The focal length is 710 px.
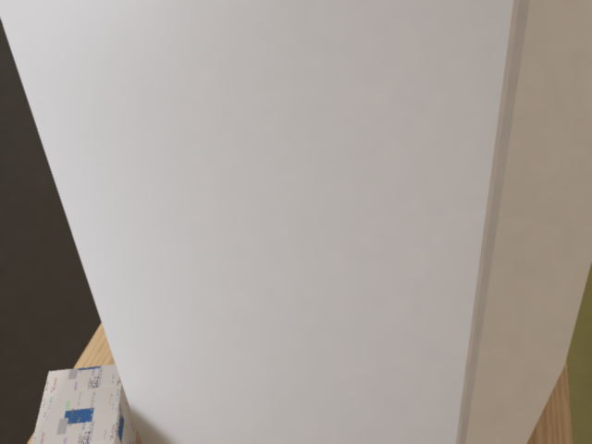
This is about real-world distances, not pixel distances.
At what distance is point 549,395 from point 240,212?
1.452 feet

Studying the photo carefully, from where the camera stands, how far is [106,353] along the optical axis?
762 mm

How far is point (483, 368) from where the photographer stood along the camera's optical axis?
36.4 cm

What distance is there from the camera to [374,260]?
1.115ft

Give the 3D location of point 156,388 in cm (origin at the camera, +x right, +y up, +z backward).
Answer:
(-11.3, -13.5, -57.4)

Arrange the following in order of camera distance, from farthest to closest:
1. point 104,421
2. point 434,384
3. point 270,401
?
point 104,421, point 270,401, point 434,384

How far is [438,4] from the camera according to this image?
248mm

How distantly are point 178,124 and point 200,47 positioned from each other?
0.05 metres

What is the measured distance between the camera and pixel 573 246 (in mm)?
502

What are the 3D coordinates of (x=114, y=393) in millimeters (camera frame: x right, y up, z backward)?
(-162, -153, -633)

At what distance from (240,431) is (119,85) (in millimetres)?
278

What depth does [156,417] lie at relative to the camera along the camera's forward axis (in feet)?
2.00

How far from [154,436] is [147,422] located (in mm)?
18

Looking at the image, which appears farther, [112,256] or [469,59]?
[112,256]

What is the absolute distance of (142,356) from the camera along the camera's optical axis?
555 millimetres

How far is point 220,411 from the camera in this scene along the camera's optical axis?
1.735 ft

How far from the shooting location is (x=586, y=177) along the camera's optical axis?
17.84 inches

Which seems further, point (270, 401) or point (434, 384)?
point (270, 401)

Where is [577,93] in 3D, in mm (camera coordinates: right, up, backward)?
(138, 63, -347)

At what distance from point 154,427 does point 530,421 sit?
1.075 ft

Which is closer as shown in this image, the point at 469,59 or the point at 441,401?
the point at 469,59

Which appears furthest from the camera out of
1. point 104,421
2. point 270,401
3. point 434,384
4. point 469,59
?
point 104,421

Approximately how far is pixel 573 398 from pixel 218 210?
148.1cm
